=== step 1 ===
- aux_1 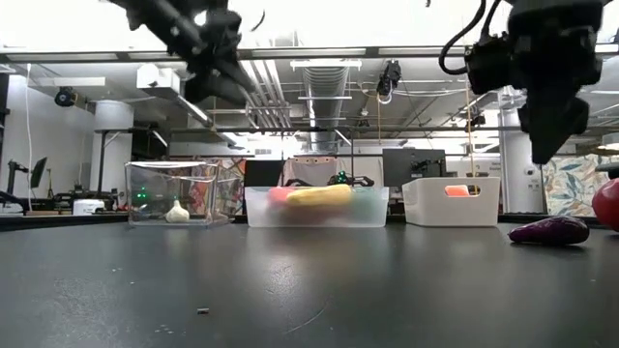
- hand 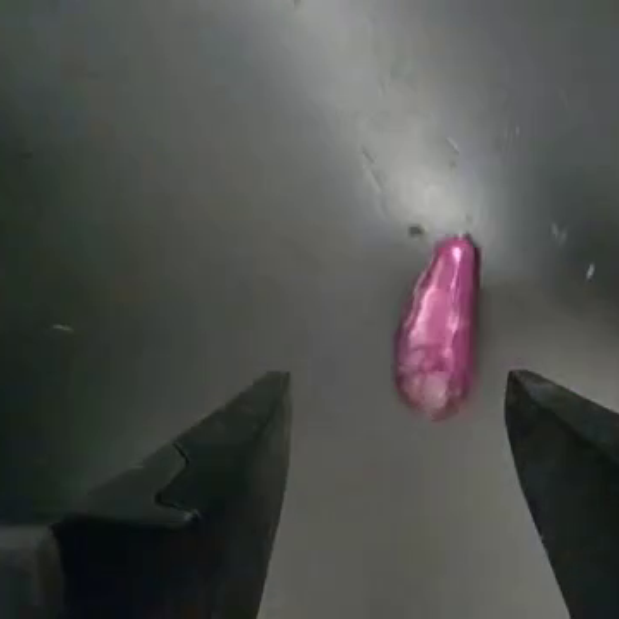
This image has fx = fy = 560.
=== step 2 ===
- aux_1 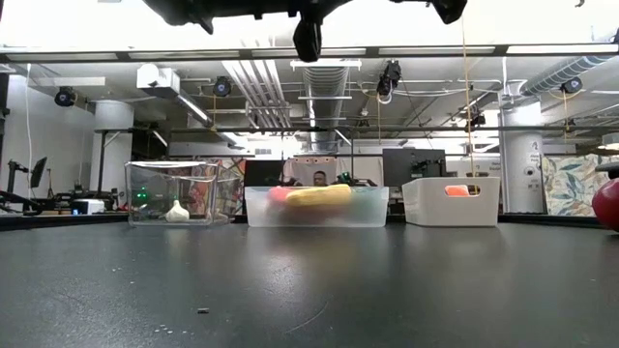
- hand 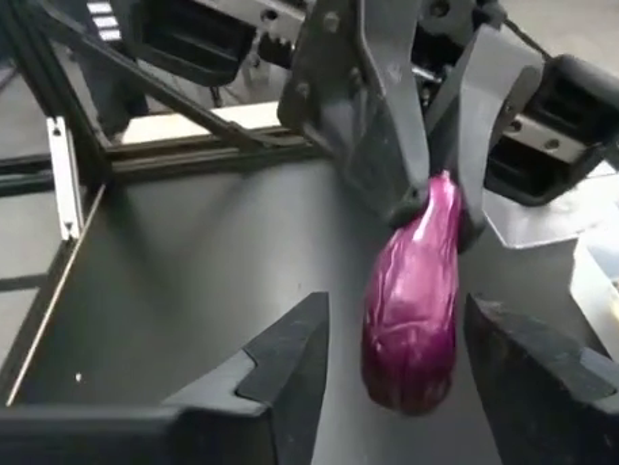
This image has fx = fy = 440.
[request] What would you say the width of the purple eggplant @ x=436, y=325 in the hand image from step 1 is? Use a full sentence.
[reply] The purple eggplant @ x=436, y=325 in the hand image from step 1 is approximately 2.3cm in width.
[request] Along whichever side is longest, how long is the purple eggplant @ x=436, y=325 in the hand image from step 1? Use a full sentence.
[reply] Tip to tip, the purple eggplant @ x=436, y=325 in the hand image from step 1 measures about 5.6cm.
